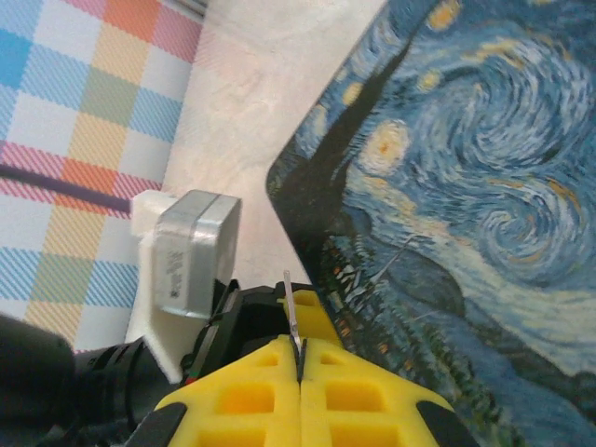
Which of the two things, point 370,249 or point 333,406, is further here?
point 370,249

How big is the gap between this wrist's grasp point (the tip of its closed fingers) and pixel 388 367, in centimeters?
5.1

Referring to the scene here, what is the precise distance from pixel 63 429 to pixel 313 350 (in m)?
0.147

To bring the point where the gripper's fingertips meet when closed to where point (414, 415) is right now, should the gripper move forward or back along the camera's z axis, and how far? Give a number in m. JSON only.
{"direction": "back", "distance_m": 0.033}

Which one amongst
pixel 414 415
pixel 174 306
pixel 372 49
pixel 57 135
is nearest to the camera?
pixel 414 415

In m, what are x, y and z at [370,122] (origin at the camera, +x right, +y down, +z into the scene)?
(0.032, -0.043, 0.153)

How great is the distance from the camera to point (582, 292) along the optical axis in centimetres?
9.1

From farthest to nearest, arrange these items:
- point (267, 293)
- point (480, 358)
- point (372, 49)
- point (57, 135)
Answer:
point (57, 135)
point (267, 293)
point (372, 49)
point (480, 358)

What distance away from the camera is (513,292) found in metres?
0.102

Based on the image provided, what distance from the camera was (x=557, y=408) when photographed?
0.293 feet

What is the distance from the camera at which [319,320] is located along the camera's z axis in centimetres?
17.2

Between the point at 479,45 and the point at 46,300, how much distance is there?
75.8cm

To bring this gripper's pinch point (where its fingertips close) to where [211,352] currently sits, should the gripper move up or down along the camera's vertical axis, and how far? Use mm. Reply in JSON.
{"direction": "down", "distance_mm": 20}

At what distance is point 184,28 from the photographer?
75.1 cm

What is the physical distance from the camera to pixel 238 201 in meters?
0.160

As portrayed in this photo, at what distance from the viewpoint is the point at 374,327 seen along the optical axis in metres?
0.137

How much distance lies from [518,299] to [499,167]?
3.8 centimetres

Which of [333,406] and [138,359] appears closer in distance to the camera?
[333,406]

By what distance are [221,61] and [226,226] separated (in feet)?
1.655

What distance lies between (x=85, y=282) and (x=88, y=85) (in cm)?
36.5

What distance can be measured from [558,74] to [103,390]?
215mm

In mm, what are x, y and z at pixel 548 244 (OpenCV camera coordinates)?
(67, 5, 95)

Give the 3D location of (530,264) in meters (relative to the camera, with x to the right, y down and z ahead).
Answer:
(0.064, 0.011, 0.099)

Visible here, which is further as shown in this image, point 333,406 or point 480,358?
point 480,358

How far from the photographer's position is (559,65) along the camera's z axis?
0.331ft

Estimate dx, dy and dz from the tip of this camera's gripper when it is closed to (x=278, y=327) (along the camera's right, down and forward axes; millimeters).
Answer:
(-9, 18, 96)

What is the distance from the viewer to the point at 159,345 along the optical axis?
149mm
